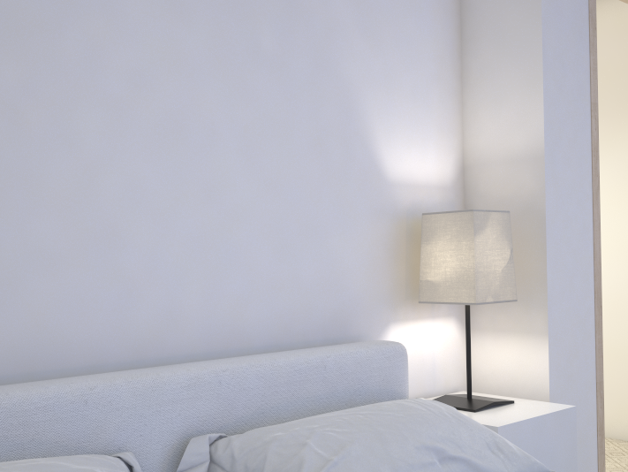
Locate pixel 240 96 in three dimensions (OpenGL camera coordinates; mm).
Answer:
(-191, 360, -2040)

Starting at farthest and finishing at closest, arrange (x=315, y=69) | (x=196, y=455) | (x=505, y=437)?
(x=315, y=69) > (x=505, y=437) > (x=196, y=455)

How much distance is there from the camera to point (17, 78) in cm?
163

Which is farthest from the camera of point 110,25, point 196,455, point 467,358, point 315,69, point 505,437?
point 467,358

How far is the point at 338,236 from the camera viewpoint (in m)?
2.26

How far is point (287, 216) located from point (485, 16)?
1.04m

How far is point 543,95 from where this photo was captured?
2.48 m

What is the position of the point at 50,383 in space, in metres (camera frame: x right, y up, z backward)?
(-0.52, -0.29, -1.52)

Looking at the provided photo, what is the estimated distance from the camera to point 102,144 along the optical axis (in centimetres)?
176

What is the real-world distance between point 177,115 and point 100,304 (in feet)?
1.64

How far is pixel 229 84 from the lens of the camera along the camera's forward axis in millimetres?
2013

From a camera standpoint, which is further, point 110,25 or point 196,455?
point 110,25

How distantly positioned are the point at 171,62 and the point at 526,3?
4.02 ft

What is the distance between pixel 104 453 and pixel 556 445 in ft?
4.36

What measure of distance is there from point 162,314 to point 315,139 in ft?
2.27

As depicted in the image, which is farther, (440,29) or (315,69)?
(440,29)

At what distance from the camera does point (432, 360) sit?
99.8 inches

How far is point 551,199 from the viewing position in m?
2.49

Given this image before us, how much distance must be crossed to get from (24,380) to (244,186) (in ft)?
2.44

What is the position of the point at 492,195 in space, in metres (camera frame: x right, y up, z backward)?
(0.58, 0.13, -2.60)

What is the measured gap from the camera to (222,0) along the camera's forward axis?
6.60 ft

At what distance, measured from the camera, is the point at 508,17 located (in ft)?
8.42
